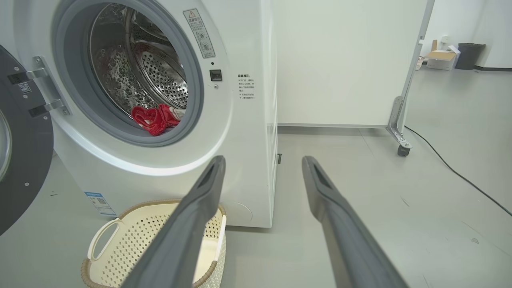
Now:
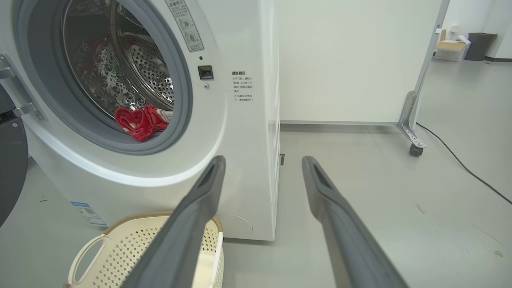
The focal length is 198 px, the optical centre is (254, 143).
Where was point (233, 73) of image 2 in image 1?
[238, 75]
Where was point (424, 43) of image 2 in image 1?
[408, 52]
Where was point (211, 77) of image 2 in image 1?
[220, 79]
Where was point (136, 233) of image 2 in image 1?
[146, 219]
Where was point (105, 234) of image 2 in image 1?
[119, 218]
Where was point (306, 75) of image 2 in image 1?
[301, 81]
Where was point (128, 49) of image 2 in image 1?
[139, 55]
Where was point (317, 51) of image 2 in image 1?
[312, 59]
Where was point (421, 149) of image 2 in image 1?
[407, 150]
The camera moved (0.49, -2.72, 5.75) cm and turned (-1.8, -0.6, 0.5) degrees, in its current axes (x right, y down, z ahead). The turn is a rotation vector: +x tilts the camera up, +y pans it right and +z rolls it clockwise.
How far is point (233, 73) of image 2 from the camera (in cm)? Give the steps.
Same point in image 1: (238, 75)
Lens distortion: small
With the camera's turn undone = (238, 75) rotated by (1.8, 0.6, -0.5) degrees = (239, 68)
Disparity in x = 239 − 233 = 6 px, too small to triangulate
Depth by eye ≈ 26.3 cm
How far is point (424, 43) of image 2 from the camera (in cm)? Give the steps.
Same point in image 1: (408, 52)
Lens distortion: too large to triangulate
Depth by eye ≈ 66.3 cm
